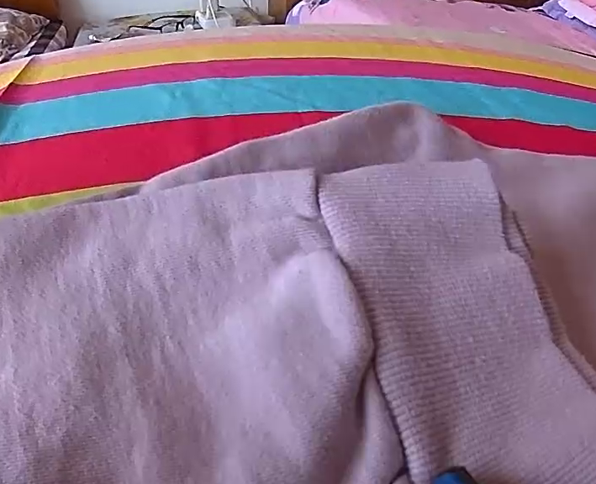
The depth of the ribbed cuff at (461, 308) is 0.145 metres.
Judging by eye, the spot at pixel (62, 4) is 1.295 metres from the camera.
In this image, the depth of the striped bedsheet at (132, 98) is roughly 0.317 metres.
The depth of the spot at pixel (270, 14) exceeds that of the spot at pixel (181, 124) by 1.180 metres.
Going straight from the striped bedsheet at (132, 98) to the ribbed cuff at (461, 308) covers 0.256 metres.
